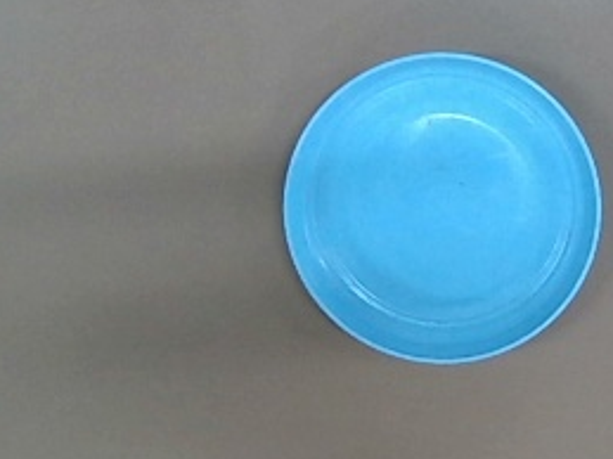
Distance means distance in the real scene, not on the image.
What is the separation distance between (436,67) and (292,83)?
0.095 m

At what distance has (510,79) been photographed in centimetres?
54.4

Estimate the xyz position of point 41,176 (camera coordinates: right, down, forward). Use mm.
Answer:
(-169, -36, 634)

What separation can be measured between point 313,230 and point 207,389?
138 mm

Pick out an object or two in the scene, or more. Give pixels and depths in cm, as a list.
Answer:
- blue plate [443, 204]: 58.4 cm

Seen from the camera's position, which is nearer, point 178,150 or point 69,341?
point 178,150

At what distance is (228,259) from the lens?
0.624m

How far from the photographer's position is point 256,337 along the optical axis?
63.2cm

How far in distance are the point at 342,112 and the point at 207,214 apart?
0.378ft

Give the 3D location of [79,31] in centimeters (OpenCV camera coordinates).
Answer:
(-14.1, -12.6, 60.7)

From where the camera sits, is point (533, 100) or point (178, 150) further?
point (178, 150)

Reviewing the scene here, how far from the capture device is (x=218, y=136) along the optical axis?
23.85 inches

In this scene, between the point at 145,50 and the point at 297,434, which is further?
the point at 297,434

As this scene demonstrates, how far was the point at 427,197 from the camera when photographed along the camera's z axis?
0.586 metres

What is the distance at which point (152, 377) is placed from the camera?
0.652 meters

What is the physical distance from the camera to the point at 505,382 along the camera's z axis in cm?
60.8

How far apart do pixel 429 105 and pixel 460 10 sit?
2.45 inches

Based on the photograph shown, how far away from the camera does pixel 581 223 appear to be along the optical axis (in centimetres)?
55.8
